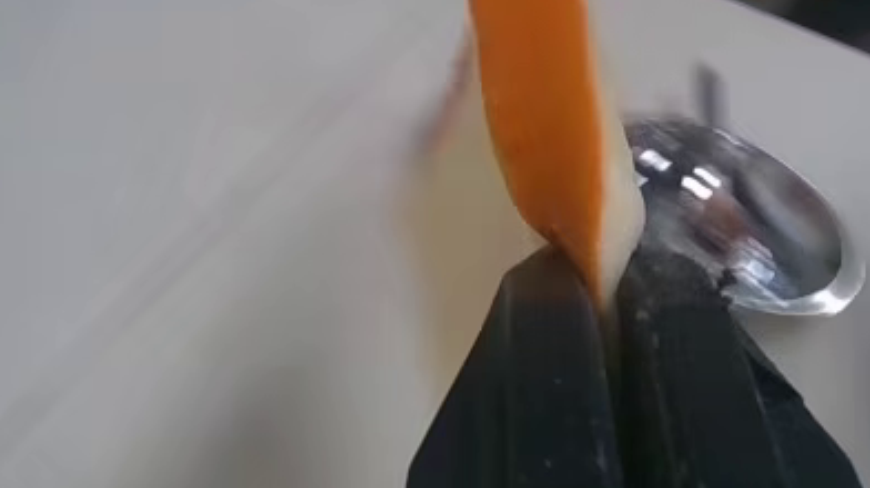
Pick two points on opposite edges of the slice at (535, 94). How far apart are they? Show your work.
Real span ~ 1.3 cm
Edge pixels: (485, 105), (599, 82)
Apparent span = sqrt((599 - 485)**2 + (105 - 82)**2) = 116 px
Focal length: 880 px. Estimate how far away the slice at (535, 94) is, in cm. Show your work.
Distance = focal length * real span / apparent span = 880 * 1.3 / 116 = 9.9 cm
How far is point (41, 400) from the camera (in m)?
0.27
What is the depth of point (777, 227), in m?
0.44
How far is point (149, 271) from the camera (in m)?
0.32
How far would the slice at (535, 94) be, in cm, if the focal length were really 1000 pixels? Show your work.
Distance = focal length * real span / apparent span = 1000 * 1.3 / 116 = 11.2 cm
